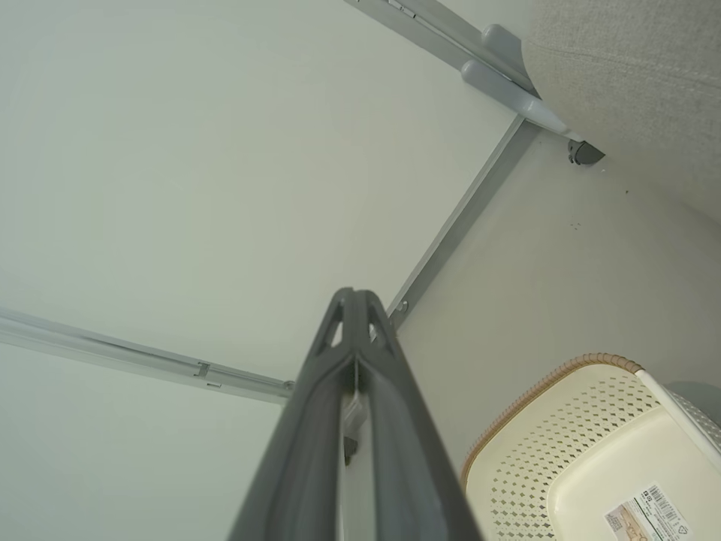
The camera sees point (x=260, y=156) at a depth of 75.2 centimeters.
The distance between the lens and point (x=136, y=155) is 71.7 centimeters.
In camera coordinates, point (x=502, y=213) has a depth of 82.2 centimeters.
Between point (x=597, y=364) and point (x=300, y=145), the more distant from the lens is point (x=300, y=145).
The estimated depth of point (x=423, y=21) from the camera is 65.8 centimeters.
